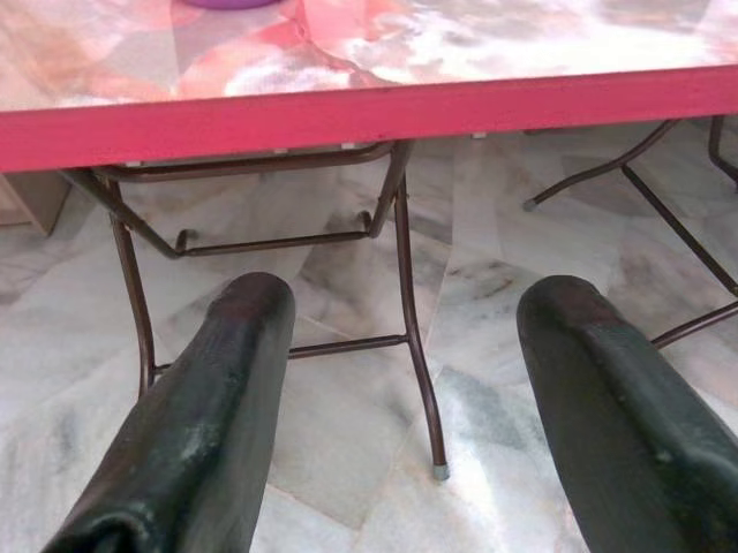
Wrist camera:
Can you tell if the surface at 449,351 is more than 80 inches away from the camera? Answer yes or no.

No

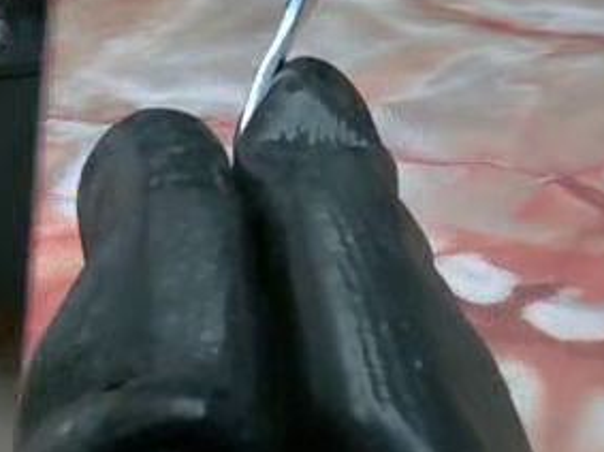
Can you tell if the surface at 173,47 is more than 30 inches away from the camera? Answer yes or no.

No

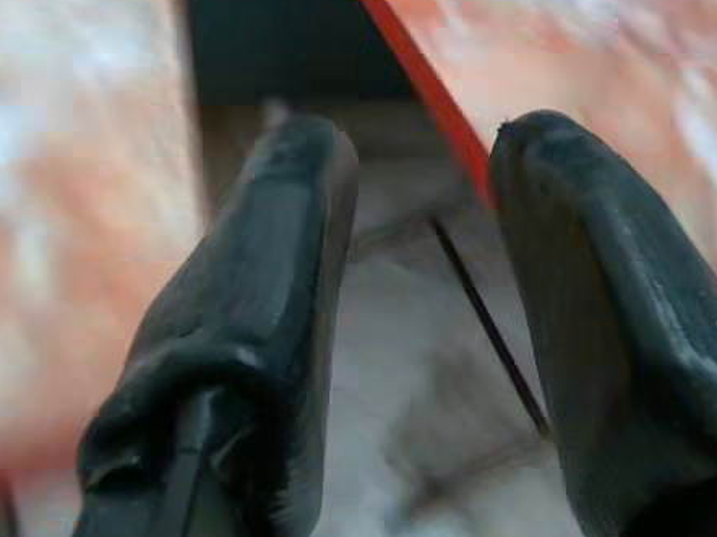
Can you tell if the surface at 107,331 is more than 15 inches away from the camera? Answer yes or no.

No

